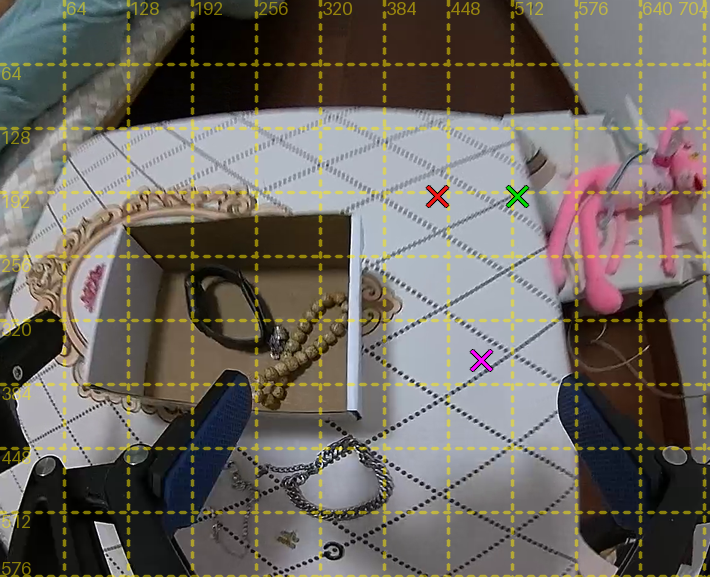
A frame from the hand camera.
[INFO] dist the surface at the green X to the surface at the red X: 3.0 inches.
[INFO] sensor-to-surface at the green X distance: 12.3 inches.
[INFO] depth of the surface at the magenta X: 10.1 inches.
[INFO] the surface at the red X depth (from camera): 12.5 inches.
